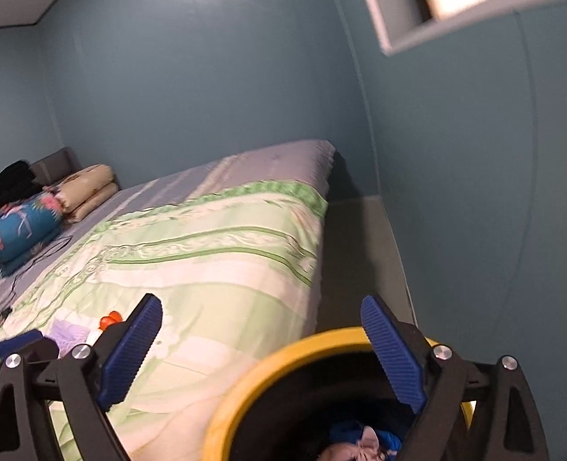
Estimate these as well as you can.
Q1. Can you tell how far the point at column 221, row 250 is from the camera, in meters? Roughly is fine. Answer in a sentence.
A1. From the lens, the point at column 221, row 250 is about 0.57 meters away.

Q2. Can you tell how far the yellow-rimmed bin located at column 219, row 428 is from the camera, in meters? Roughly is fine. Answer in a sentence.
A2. From the lens, the yellow-rimmed bin located at column 219, row 428 is about 0.22 meters away.

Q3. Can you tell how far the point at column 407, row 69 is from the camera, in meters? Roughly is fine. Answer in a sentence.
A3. From the lens, the point at column 407, row 69 is about 0.52 meters away.

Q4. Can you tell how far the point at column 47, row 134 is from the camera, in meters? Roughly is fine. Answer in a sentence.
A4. From the lens, the point at column 47, row 134 is about 1.79 meters away.

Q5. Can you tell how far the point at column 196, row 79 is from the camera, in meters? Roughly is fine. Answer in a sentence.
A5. From the lens, the point at column 196, row 79 is about 1.55 meters away.

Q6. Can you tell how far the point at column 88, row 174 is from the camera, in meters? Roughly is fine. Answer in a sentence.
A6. From the lens, the point at column 88, row 174 is about 1.73 meters away.

